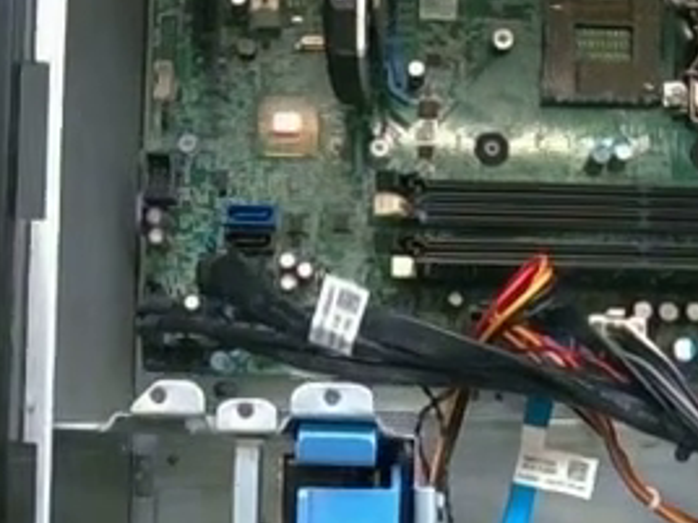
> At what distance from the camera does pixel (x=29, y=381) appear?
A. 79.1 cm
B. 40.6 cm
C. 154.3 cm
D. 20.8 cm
D.
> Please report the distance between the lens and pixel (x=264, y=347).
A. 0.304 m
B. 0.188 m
A.
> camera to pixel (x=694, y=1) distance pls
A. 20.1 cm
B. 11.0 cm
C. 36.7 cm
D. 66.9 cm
C.
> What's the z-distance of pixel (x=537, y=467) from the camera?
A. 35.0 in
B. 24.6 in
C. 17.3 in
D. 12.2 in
D.
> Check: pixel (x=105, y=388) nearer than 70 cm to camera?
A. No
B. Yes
B.
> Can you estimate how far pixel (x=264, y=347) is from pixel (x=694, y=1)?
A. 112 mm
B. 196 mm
B.
